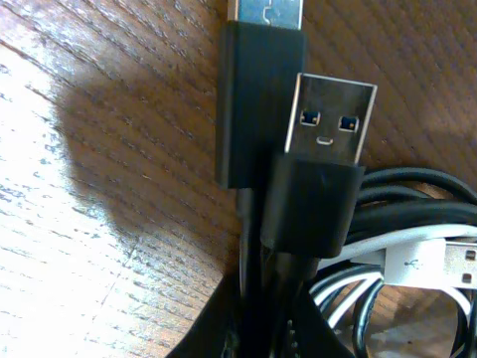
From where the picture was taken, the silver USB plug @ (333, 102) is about 55 millimetres away.
